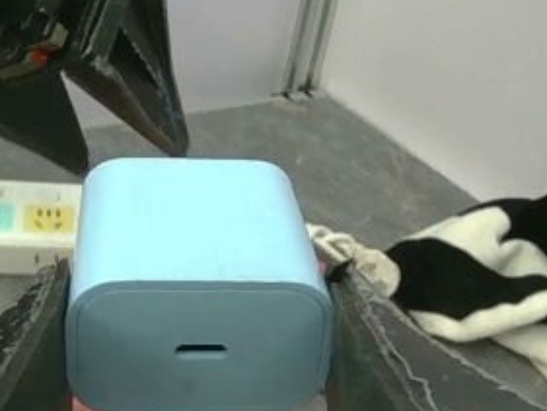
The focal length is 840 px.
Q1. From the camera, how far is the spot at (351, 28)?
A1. 914 millimeters

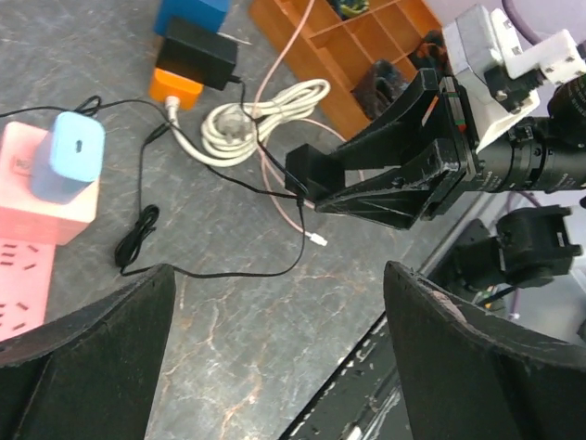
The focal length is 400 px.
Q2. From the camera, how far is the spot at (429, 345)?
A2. 103 millimeters

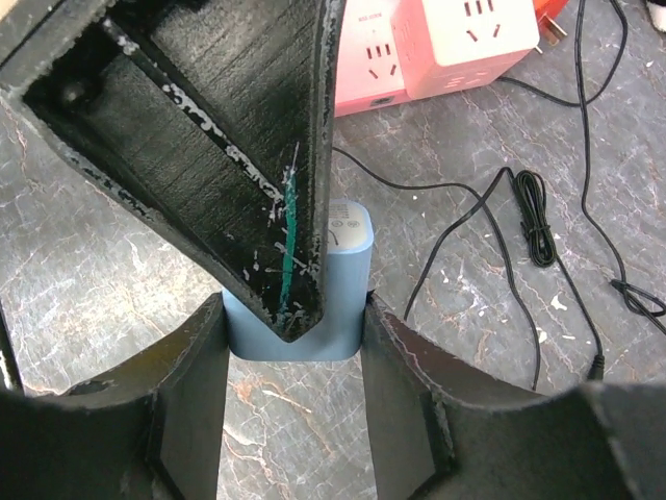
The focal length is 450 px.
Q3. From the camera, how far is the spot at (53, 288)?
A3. 291 millimeters

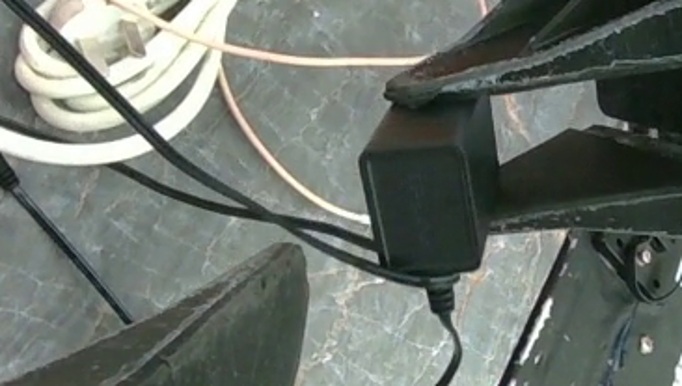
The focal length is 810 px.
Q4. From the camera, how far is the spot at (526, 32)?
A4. 221 millimeters

